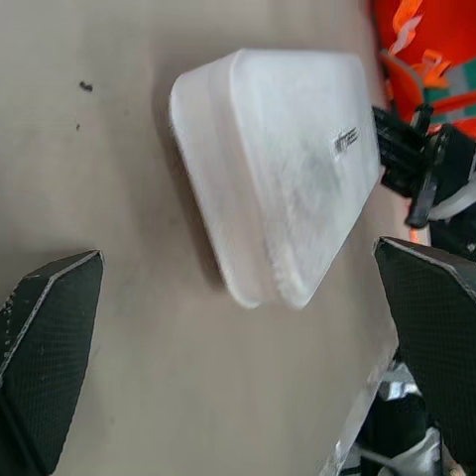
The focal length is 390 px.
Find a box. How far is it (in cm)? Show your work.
Position in the image: (283, 169)
Edge pixels: (250, 49), (326, 272)
Apparent span = sqrt((326 - 250)^2 + (272 - 49)^2) = 236 px
Actual span: about 8.0 cm
Distance from the camera = focal length * actual span / apparent span = 390 * 8.0 / 236 = 13.2 cm
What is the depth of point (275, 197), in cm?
11.7
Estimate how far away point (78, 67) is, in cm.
10.8
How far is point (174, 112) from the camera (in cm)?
11.7
